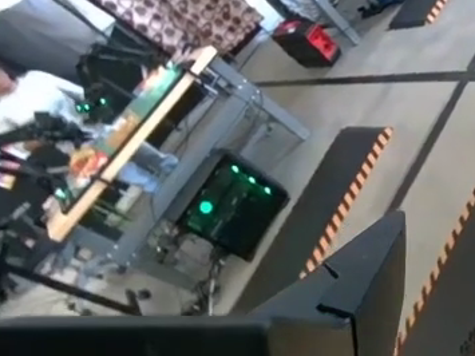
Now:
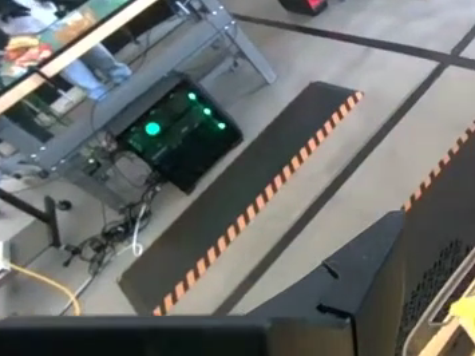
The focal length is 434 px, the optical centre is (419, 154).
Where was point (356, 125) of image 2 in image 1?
[392, 160]
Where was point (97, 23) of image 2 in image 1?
[140, 122]
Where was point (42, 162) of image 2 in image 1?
[117, 259]
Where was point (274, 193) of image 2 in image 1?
[329, 243]
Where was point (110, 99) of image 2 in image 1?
[164, 189]
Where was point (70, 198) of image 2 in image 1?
[148, 287]
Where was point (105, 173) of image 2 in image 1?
[173, 257]
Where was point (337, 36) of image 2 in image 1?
[356, 80]
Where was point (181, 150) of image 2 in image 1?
[235, 221]
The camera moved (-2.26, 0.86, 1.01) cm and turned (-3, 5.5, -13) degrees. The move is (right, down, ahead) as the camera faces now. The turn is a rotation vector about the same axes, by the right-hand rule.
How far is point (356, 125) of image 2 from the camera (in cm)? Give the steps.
In image 1: (392, 160)
Lens distortion: small
With the camera's turn undone = (392, 160) rotated by (3, -5.5, 13) degrees = (352, 126)
Disparity in x = 352 - 356 = -4 px, too small to triangulate
Depth by eye ~ 232.3 cm
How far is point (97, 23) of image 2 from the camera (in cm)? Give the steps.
In image 1: (140, 122)
Lens distortion: too large to triangulate
Depth by eye ~ 217.5 cm
